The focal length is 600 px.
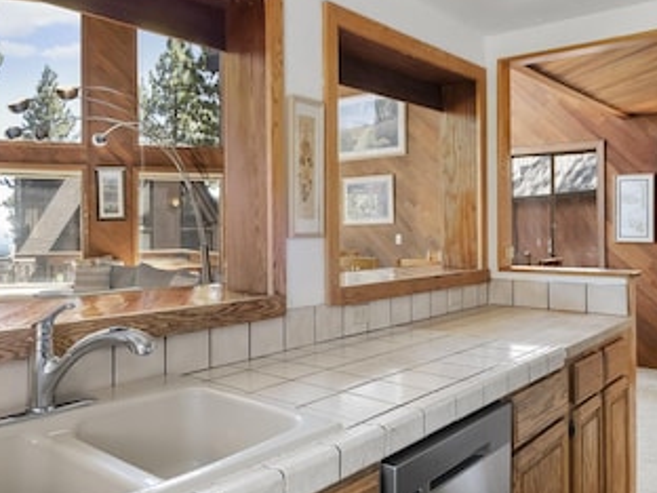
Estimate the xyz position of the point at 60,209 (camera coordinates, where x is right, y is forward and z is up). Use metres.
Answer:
(-3.13, 6.55, 0.43)

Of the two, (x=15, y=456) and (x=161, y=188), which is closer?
(x=15, y=456)

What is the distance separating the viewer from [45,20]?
20.8 feet

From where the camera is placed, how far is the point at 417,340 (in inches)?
84.6

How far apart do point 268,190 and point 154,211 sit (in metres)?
5.75

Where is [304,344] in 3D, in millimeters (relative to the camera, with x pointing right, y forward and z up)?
(-91, 1992, -319)

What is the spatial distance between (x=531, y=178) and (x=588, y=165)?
535 millimetres

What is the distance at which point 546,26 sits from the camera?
3.03m

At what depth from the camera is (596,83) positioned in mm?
4257

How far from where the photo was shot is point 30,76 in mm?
6294

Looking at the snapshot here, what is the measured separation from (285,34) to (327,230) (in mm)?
668

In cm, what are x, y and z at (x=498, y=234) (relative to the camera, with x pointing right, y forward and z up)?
(83, 316, 7)

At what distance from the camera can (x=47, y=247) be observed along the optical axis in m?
6.50

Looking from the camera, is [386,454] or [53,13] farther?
[53,13]

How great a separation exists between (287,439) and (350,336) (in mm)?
1100

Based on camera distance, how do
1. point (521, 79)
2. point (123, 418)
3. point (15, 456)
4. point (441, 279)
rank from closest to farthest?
point (15, 456), point (123, 418), point (441, 279), point (521, 79)

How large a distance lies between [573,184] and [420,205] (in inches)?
57.8

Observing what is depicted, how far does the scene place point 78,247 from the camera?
21.8ft

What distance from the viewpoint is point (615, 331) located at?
8.34 ft

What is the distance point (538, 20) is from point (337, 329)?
1857mm

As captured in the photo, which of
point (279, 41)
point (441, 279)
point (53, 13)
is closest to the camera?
point (279, 41)

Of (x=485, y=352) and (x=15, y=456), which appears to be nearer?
(x=15, y=456)

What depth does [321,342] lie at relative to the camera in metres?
2.06
